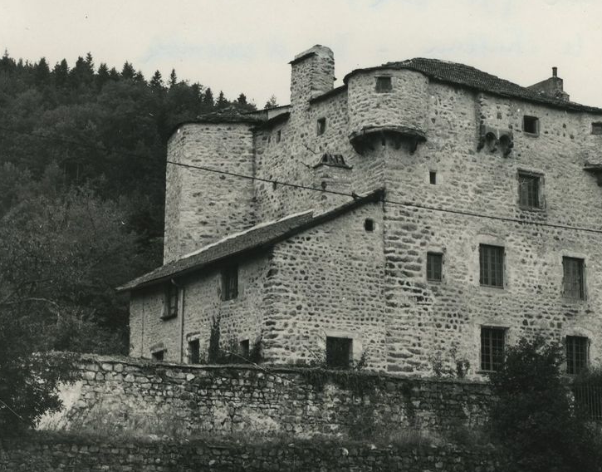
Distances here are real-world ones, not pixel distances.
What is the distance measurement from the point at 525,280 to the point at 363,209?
677cm

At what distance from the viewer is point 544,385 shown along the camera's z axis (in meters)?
27.1

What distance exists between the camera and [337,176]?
34.9m

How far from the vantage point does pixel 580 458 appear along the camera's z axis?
85.6ft

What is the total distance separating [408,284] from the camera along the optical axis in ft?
111

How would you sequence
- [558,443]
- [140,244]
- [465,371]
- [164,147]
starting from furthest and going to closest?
[164,147], [140,244], [465,371], [558,443]

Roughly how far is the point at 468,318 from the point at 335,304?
5088mm

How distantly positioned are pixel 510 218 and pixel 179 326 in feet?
38.4

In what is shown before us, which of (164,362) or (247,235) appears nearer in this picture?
(164,362)

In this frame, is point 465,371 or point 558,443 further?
point 465,371

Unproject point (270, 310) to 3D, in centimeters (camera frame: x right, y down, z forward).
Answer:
(-89, 216, 3177)

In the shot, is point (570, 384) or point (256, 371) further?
point (570, 384)

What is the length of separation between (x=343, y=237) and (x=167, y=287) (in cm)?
820

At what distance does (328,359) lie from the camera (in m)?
32.0

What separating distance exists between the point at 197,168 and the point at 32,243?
19531 millimetres

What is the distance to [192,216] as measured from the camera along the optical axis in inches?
1602

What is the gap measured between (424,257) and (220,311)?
6.67 m

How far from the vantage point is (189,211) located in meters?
40.7

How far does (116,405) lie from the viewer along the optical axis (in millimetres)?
23063

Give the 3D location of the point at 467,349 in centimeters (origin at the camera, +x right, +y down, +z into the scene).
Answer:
(532, 363, 3482)

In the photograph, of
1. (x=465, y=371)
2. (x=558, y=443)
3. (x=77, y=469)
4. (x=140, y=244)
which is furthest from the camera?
(x=140, y=244)

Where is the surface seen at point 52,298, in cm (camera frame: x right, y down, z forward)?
(-502, 127, 2215)

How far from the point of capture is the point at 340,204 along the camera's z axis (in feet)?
114
